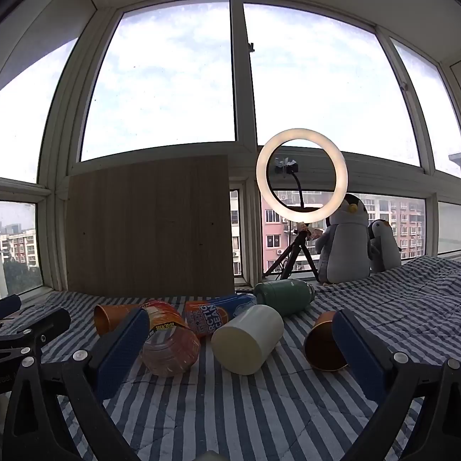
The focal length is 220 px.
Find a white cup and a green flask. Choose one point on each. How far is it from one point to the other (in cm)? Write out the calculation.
White cup: at (243, 343), depth ~ 24.0 cm
Green flask: at (288, 296), depth ~ 41.0 cm
Difference across the image ~ 9.3 cm
Depth difference = 41.0 - 24.0 = 17.0 cm
Total distance = sqrt(difference across the image**2 + depth difference**2) = sqrt(9.3**2 + 17.0**2) = 19.4 cm
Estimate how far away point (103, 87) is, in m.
0.57
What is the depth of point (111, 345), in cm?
7.0
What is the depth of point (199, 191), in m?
0.58
